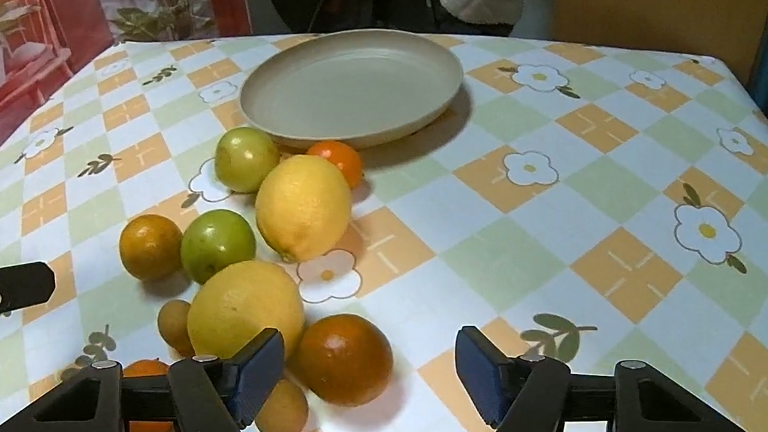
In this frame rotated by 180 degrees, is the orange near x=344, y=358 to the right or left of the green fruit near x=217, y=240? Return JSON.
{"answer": "left"}

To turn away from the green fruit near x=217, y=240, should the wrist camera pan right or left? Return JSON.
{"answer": "right"}

